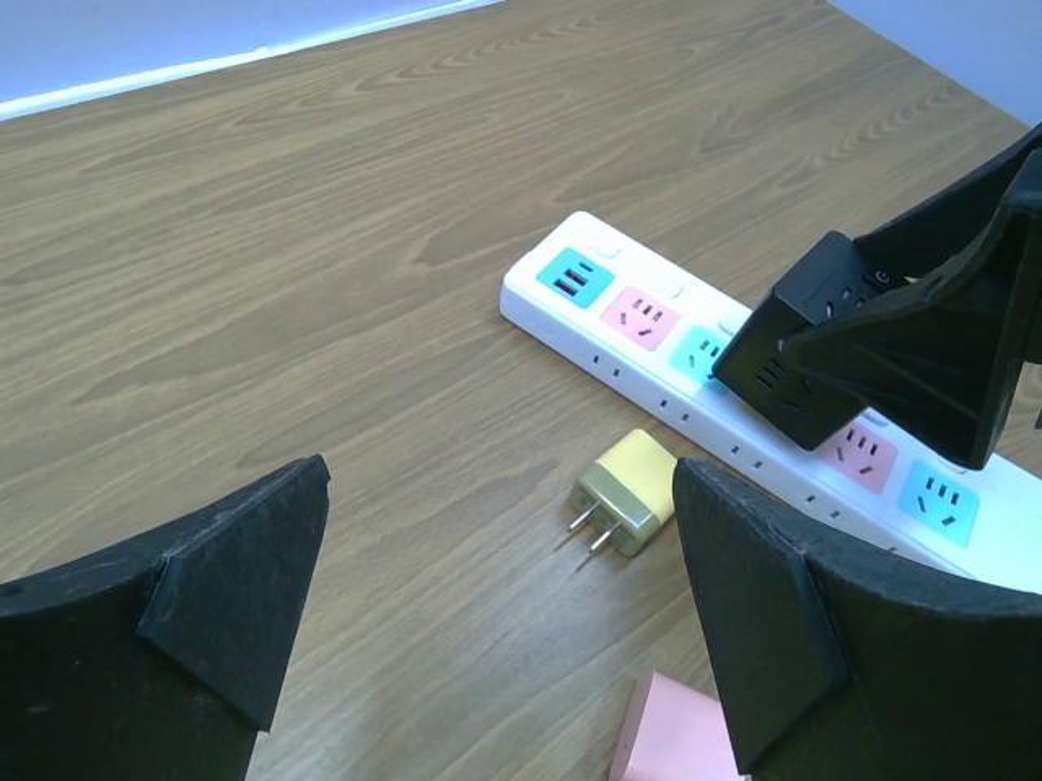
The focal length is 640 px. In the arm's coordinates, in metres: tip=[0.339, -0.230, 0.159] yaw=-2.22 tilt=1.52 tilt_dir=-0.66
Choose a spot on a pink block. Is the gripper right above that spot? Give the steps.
Pink block: at (686, 742)
Going straight down, the gripper lands at: (475, 641)
Error right in the image ~ 0.077 m
Error up in the image ~ -0.041 m
Image right, in the arm's axes = (cos(yaw), sin(yaw)) = (cos(-2.22), sin(-2.22)) = (-0.605, -0.797)
Image up, in the arm's axes = (-sin(yaw), cos(yaw)) = (0.797, -0.605)
Move = error right * image right + error up * image up = 0.077 * (-0.605, -0.797) + (-0.041) * (0.797, -0.605) = (-0.079, -0.037) m
Goal = tip + move = (0.339, -0.230) + (-0.079, -0.037) = (0.260, -0.267) m
Distance to move = sqrt((-0.079)**2 + (-0.037)**2) = 0.087 m
Lined up (within 0.02 m)? 0.087 >= 0.02, so no
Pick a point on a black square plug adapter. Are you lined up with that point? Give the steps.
Black square plug adapter: at (779, 375)
Going straight down, the gripper lands at: (475, 641)
Error right in the image ~ 0.123 m
Error up in the image ~ 0.094 m
Image right, in the arm's axes = (cos(yaw), sin(yaw)) = (cos(-2.22), sin(-2.22)) = (-0.605, -0.797)
Image up, in the arm's axes = (-sin(yaw), cos(yaw)) = (0.797, -0.605)
Move = error right * image right + error up * image up = 0.123 * (-0.605, -0.797) + 0.094 * (0.797, -0.605) = (0.001, -0.155) m
Goal = tip + move = (0.339, -0.230) + (0.001, -0.155) = (0.340, -0.385) m
Distance to move = sqrt(0.001**2 + (-0.155)**2) = 0.155 m
Lined up (within 0.02 m)? 0.155 >= 0.02, so no
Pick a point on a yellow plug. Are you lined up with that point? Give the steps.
Yellow plug: at (627, 493)
Going straight down, the gripper lands at: (475, 641)
Error right in the image ~ 0.064 m
Error up in the image ~ 0.058 m
Image right, in the arm's axes = (cos(yaw), sin(yaw)) = (cos(-2.22), sin(-2.22)) = (-0.605, -0.797)
Image up, in the arm's axes = (-sin(yaw), cos(yaw)) = (0.797, -0.605)
Move = error right * image right + error up * image up = 0.064 * (-0.605, -0.797) + 0.058 * (0.797, -0.605) = (0.008, -0.086) m
Goal = tip + move = (0.339, -0.230) + (0.008, -0.086) = (0.347, -0.316) m
Distance to move = sqrt(0.008**2 + (-0.086)**2) = 0.086 m
Lined up (within 0.02 m)? 0.086 >= 0.02, so no
